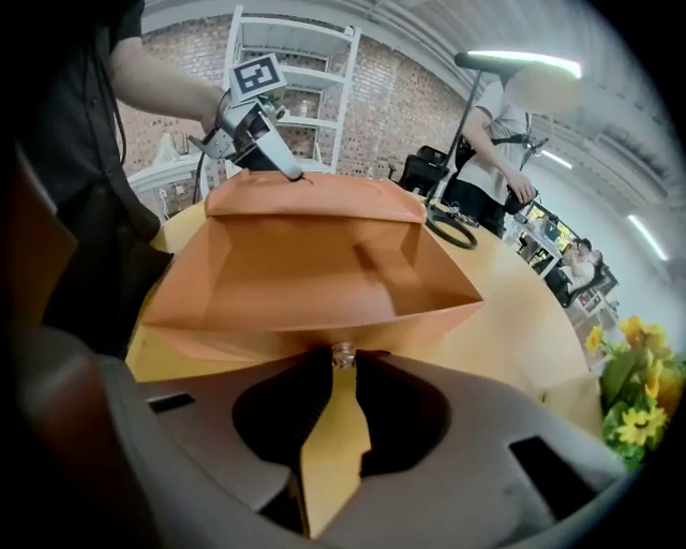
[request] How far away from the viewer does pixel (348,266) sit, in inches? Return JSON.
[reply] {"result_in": 7.2}
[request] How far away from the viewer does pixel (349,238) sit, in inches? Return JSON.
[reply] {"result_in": 7.9}
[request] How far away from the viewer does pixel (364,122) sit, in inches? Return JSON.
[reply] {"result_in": 64.5}
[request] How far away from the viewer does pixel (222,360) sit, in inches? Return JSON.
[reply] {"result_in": 3.9}
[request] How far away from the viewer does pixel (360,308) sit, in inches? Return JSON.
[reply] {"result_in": 5.8}
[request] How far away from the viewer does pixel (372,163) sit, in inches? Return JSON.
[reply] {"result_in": 81.3}
